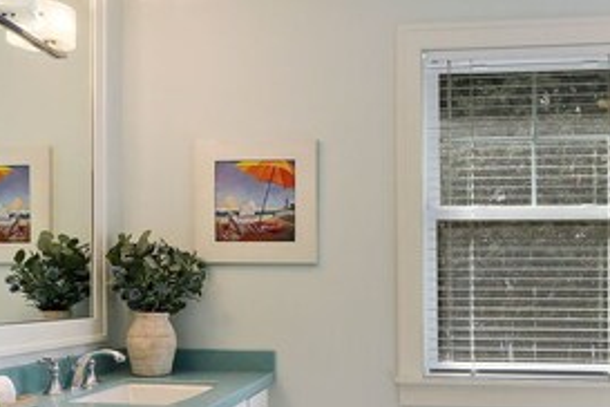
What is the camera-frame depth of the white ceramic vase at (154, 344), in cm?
247.7
